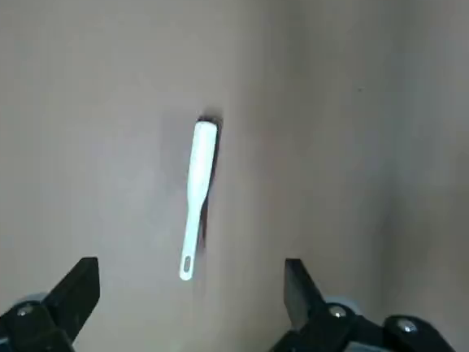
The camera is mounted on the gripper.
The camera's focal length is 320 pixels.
The straight-line distance between the gripper tips and the brush at (197,193) is 409 mm.
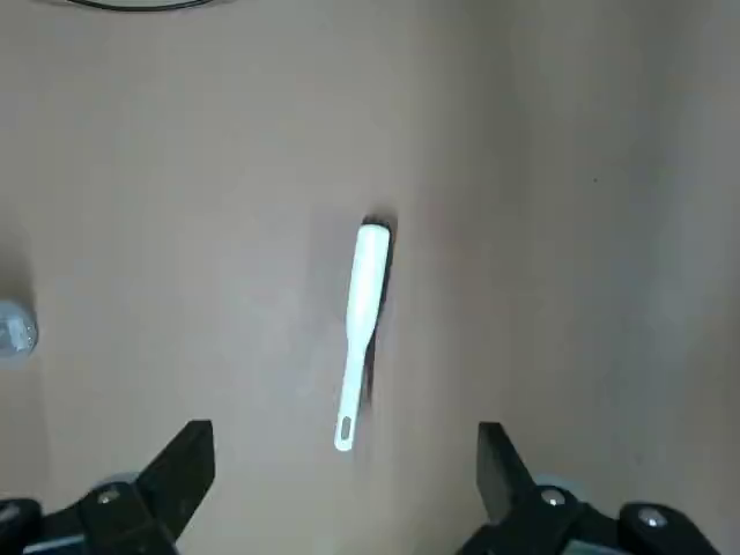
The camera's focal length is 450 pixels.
The straight-line distance between the gripper tips and the brush at (361,312) is 402 mm.
